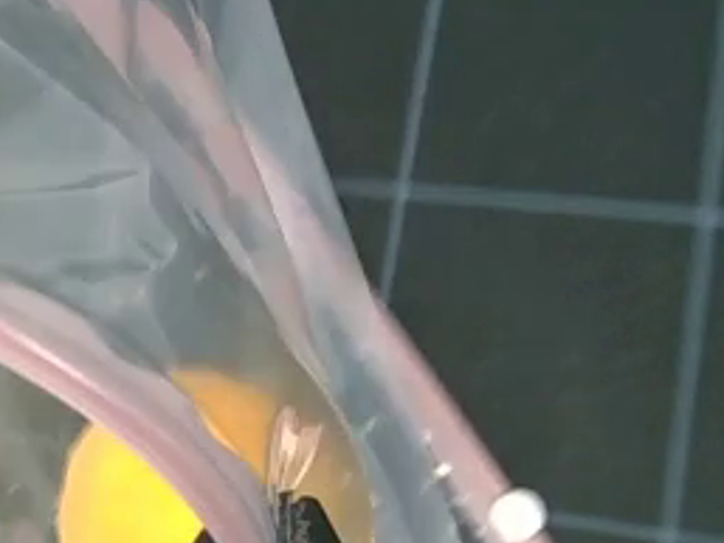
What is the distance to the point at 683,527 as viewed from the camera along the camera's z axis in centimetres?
35.2

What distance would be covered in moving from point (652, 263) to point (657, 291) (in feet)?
0.033

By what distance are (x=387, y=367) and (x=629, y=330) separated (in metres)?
0.082

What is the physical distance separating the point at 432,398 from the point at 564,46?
0.451 feet

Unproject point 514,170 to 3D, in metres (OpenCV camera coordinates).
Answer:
(0.053, -0.035, 0.401)

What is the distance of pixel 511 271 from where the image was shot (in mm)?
389

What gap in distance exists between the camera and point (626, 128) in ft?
1.309

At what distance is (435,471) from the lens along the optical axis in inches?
14.52

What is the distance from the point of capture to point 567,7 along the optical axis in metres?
0.418

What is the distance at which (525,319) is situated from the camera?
383 millimetres

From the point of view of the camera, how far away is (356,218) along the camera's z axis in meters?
0.404

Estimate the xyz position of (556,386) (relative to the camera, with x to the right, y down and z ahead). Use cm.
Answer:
(6.5, 3.9, 37.3)

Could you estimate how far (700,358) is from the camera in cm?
36.9

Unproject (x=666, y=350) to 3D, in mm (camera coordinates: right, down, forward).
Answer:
(100, 27, 371)

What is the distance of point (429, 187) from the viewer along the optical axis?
404 mm
